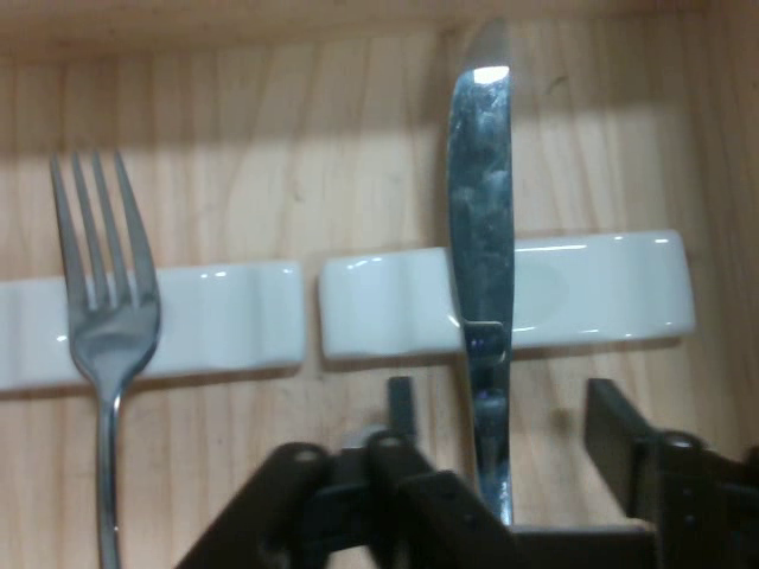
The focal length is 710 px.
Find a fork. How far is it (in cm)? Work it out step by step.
Pixel: (114, 320)
Edges: (75, 363), (151, 355)
Size in pixels = √((151 - 75)² + (363 - 355)²) = 76 px
Physical size ≈ 2.3 cm
Distance from the camera = focal length × physical size / size in pixels = 710 × 2.3 / 76 = 21.5 cm
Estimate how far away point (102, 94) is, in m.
0.245
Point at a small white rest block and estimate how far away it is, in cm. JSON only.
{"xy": [591, 289], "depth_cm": 22.0}
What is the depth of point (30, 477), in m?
0.225
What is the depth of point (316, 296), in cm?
22.9
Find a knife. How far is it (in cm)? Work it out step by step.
Pixel: (480, 212)
Edges: (453, 273), (513, 272)
Size in pixels = √((513 - 453)² + (273 - 272)²) = 60 px
Physical size ≈ 1.8 cm
Distance from the camera = focal length × physical size / size in pixels = 710 × 1.8 / 60 = 21.3 cm
